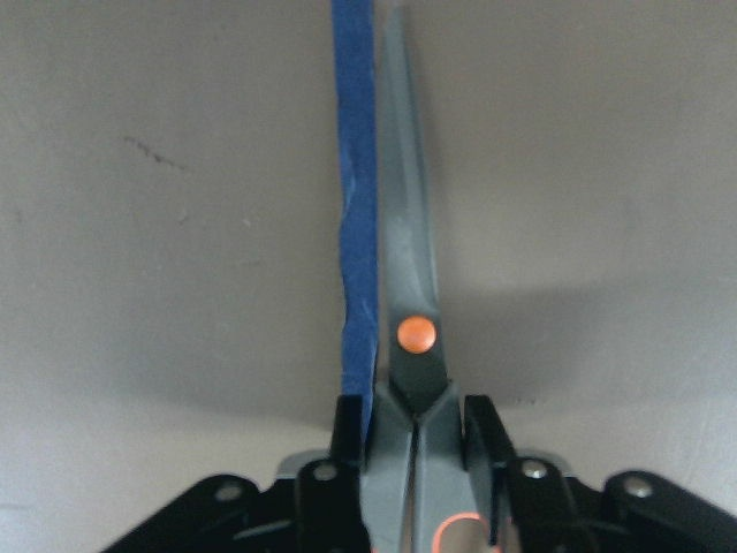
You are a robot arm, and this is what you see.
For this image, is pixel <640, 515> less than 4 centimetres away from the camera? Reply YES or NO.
NO
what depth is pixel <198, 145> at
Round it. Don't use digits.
Fourteen centimetres
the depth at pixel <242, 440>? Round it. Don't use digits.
Sixteen centimetres
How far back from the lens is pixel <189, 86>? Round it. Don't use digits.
Thirteen centimetres
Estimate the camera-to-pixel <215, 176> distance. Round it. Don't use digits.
Fourteen centimetres
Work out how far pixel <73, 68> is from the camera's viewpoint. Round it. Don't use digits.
Thirteen centimetres
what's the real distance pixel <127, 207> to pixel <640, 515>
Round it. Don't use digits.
Fourteen centimetres
